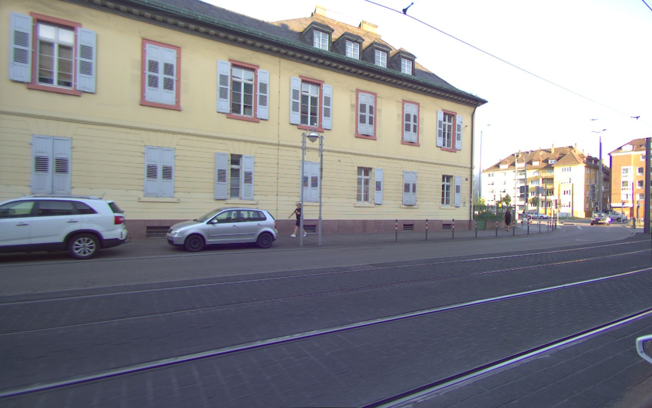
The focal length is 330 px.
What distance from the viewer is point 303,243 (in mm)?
13157

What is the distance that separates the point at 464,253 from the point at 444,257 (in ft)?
4.02

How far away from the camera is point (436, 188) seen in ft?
73.4

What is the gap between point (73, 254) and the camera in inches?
366

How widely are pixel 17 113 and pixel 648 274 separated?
63.0 feet

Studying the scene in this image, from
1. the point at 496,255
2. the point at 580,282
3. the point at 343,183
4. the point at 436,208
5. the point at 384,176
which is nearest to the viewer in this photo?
the point at 580,282

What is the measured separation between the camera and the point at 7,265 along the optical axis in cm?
816

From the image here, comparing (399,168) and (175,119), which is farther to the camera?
(399,168)

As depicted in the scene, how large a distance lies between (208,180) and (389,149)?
35.1 feet

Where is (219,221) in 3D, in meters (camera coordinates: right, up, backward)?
(-3.74, -0.49, -11.51)

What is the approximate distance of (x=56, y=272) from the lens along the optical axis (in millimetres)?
7301

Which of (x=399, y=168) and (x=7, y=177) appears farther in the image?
(x=399, y=168)

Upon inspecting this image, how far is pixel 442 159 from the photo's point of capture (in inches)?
885

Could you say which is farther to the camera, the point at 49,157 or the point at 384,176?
the point at 384,176

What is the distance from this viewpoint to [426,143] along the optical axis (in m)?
21.8

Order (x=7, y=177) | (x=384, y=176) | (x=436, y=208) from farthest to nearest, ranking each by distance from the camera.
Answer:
(x=436, y=208)
(x=384, y=176)
(x=7, y=177)

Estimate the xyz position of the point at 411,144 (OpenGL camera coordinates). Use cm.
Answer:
(523, 376, -2114)

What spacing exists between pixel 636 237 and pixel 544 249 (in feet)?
32.8

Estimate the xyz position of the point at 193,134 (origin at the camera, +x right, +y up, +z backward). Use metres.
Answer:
(-5.92, 3.02, -14.61)

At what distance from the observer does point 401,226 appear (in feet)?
69.1

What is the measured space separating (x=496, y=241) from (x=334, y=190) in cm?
829

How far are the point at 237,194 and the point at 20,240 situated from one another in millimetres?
8161

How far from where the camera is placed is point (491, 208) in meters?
25.6
